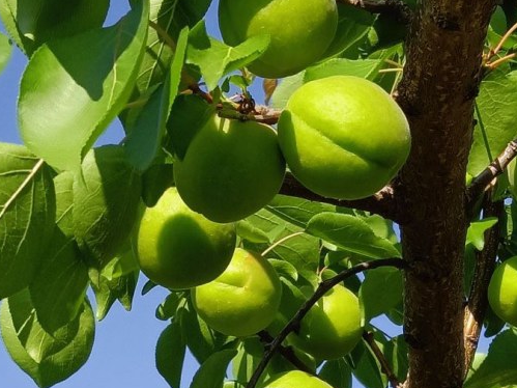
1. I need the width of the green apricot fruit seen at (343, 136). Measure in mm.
40 millimetres
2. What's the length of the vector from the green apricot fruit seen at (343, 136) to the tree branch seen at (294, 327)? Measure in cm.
I'd say 17.2 centimetres.
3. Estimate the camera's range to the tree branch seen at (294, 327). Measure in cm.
Looks like 65.4 centimetres.
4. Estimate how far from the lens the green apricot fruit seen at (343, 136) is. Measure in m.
Close to 0.492 metres.
